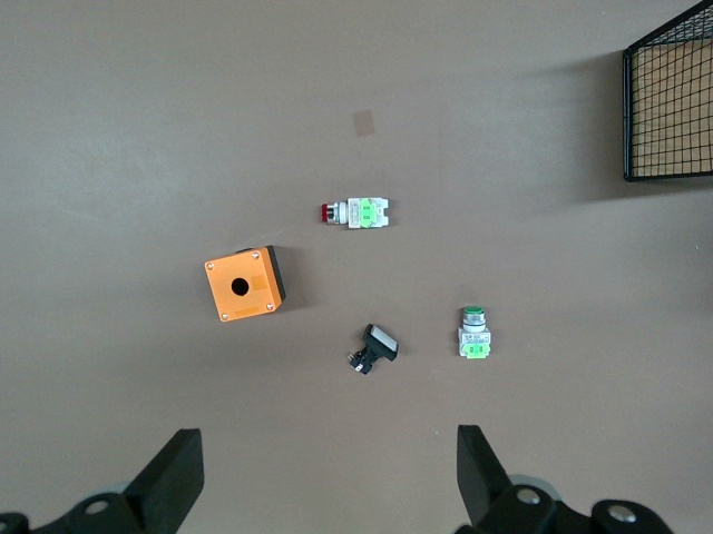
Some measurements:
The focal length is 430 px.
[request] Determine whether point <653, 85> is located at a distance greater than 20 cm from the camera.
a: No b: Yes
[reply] b
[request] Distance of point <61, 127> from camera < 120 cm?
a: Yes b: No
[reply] a
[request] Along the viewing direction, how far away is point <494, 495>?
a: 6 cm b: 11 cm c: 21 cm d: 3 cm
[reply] b
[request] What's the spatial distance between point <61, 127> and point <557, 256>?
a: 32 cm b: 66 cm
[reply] b
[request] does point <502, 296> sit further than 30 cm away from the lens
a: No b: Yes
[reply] b
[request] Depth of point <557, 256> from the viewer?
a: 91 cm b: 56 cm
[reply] b
